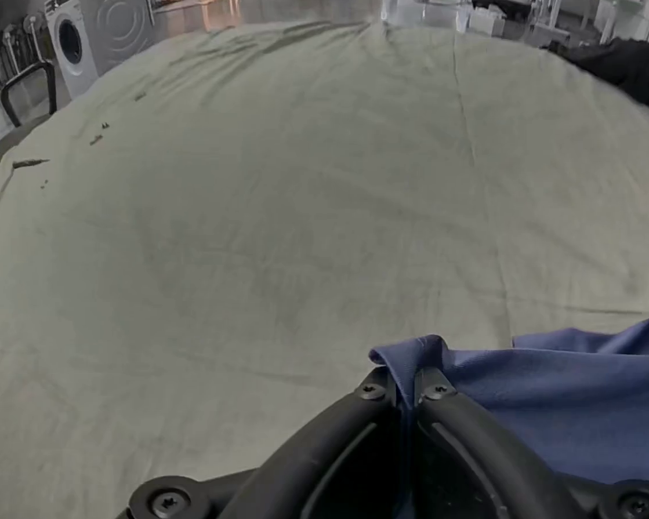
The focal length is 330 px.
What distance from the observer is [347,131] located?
0.348 meters

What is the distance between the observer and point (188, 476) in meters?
0.159

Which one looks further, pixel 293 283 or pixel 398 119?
pixel 398 119

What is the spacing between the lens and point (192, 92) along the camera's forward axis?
0.475 metres

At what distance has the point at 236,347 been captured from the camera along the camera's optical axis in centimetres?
20.6

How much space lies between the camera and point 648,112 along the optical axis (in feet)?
1.222

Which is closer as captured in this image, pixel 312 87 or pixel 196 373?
pixel 196 373

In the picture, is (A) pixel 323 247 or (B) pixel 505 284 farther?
(A) pixel 323 247

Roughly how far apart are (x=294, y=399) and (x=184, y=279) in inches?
4.95

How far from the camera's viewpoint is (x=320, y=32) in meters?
0.646

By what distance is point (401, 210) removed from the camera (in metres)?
0.263

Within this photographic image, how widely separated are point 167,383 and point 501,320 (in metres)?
0.221

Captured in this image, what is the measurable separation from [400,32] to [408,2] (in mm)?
3808

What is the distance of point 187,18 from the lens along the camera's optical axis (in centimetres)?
374.0

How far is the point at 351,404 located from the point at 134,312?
21.0cm

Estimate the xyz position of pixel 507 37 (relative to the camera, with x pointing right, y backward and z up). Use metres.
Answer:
(1.498, -2.109, 1.946)

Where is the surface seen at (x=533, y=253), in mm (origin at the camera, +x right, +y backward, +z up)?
(161, -221, 2)

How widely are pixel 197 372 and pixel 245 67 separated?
0.520 m

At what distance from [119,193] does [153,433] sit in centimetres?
25.8

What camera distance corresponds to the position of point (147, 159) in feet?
1.181

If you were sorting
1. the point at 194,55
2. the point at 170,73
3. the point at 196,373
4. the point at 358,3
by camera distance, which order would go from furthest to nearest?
the point at 358,3 > the point at 194,55 > the point at 170,73 > the point at 196,373

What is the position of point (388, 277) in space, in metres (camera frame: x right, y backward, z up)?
(0.044, -0.225, -0.013)

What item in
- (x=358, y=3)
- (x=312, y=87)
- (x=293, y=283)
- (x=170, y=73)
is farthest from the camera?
(x=358, y=3)
